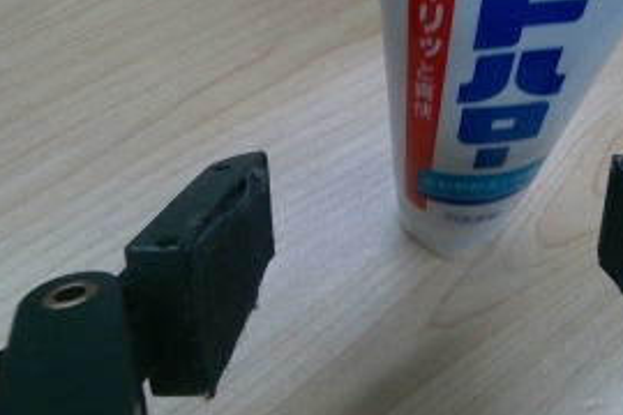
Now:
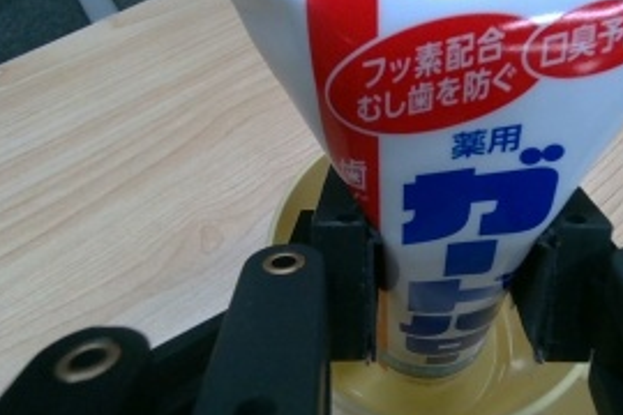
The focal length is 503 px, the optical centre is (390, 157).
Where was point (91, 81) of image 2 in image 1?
out of view
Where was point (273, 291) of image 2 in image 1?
on the gripper
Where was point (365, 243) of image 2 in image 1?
on the gripper
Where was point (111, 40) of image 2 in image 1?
out of view
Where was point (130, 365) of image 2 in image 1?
on the gripper
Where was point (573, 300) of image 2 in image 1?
on the gripper
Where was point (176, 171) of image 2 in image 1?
out of view
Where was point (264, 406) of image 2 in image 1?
on the gripper
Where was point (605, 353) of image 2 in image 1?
on the gripper
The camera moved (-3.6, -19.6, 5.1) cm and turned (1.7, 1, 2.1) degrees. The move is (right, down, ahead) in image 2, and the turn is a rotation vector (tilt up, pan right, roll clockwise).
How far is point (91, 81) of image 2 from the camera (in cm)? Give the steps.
In image 1: out of view, so can't triangulate
Estimated depth ~ 28.9 cm
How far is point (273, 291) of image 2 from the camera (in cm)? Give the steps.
In image 1: it moves with the camera, so can't triangulate
Estimated depth ~ 6.6 cm
